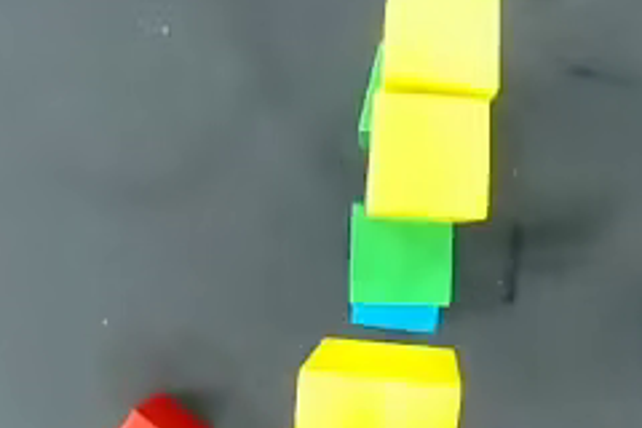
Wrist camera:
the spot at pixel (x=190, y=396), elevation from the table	0 mm.
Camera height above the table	225 mm.
